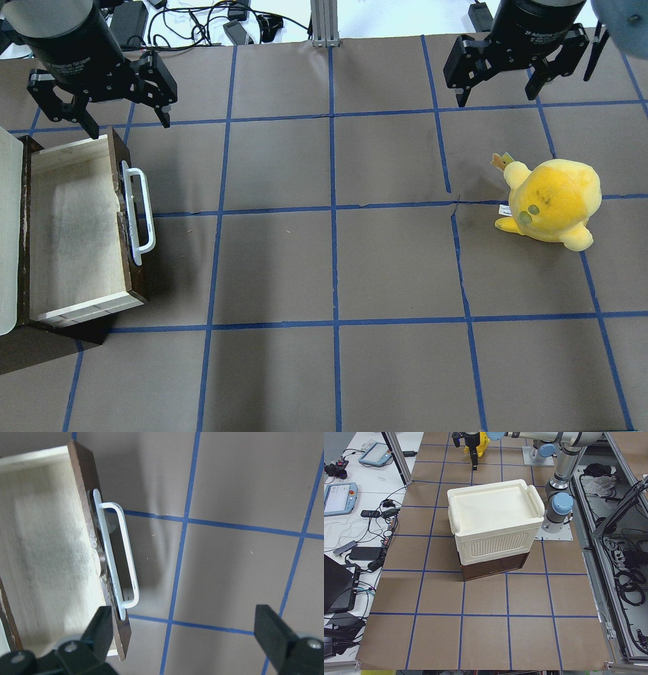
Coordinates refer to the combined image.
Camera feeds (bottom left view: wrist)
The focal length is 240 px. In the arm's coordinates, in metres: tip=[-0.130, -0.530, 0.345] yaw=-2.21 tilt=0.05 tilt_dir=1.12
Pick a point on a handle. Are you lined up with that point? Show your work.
Handle: pixel (130, 561)
Spot straight below the gripper: (182, 536)
Gap right in the image ~ -0.078 m
Gap up in the image ~ -0.016 m
Image right, in the arm's axes = (cos(yaw), sin(yaw)) = (cos(-2.21), sin(-2.21)) = (-0.597, -0.803)
Image up, in the arm's axes = (-sin(yaw), cos(yaw)) = (0.803, -0.597)
Move = gap right * image right + gap up * image up = -0.078 * (-0.597, -0.803) + (-0.016) * (0.803, -0.597) = (0.034, 0.072) m
Goal = tip + move = (-0.130, -0.530) + (0.034, 0.072) = (-0.096, -0.458) m
Distance to move = sqrt(0.034**2 + 0.072**2) = 0.080 m
Lined up (within 0.02 m)? 0.080 >= 0.02, so no
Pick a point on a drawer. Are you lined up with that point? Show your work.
Drawer: pixel (51, 559)
Spot straight below the gripper: (182, 536)
Gap right in the image ~ -0.218 m
Gap up in the image ~ -0.019 m
Image right, in the arm's axes = (cos(yaw), sin(yaw)) = (cos(-2.21), sin(-2.21)) = (-0.597, -0.803)
Image up, in the arm's axes = (-sin(yaw), cos(yaw)) = (0.803, -0.597)
Move = gap right * image right + gap up * image up = -0.218 * (-0.597, -0.803) + (-0.019) * (0.803, -0.597) = (0.115, 0.186) m
Goal = tip + move = (-0.130, -0.530) + (0.115, 0.186) = (-0.015, -0.344) m
Distance to move = sqrt(0.115**2 + 0.186**2) = 0.219 m
Lined up (within 0.02 m)? 0.219 >= 0.02, so no
